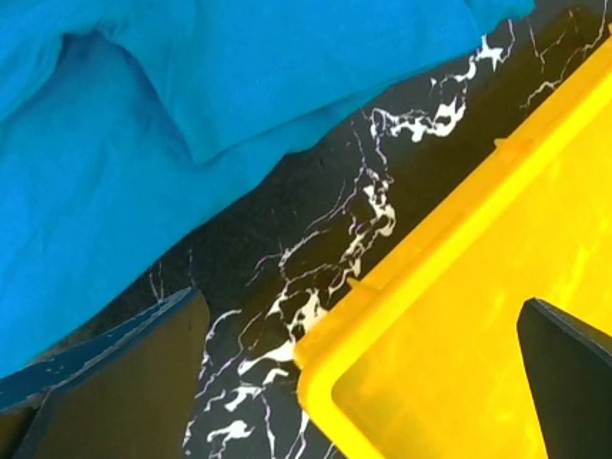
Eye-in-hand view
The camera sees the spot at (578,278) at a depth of 378 millimetres.
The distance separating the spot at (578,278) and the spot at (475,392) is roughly 112 millimetres.
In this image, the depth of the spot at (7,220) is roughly 240 millimetres.
